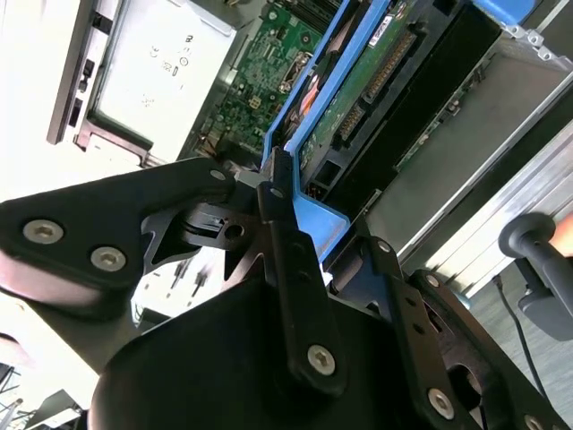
- nearest pick (pixel [243, 354], pixel [364, 31]): pixel [243, 354]
- camera-nearest of pixel [185, 141] and pixel [406, 287]: pixel [406, 287]
- pixel [169, 169] distance to camera: 4 inches
- pixel [526, 124] distance from viewpoint: 11 inches
- pixel [187, 193] depth: 4 inches
